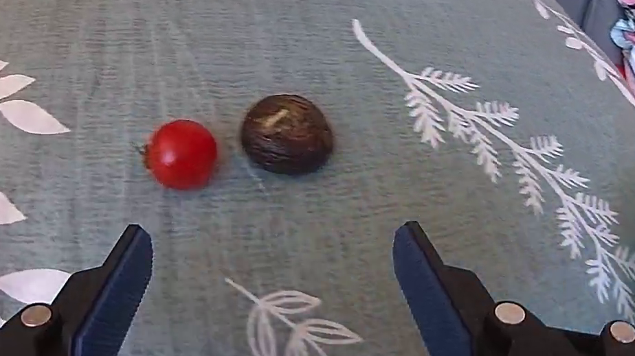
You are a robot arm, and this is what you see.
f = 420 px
**Sweeping a sheet leftward across the whole view, which ends up covered last: the red tomato located at (179, 153) or the dark brown round fruit located at (286, 135)?
Options: the red tomato | the dark brown round fruit**
the red tomato

**If someone blew on the red tomato located at (179, 153) from the side facing the middle of the photo, which way would it drift in the image, left or right?
Options: left | right**
left

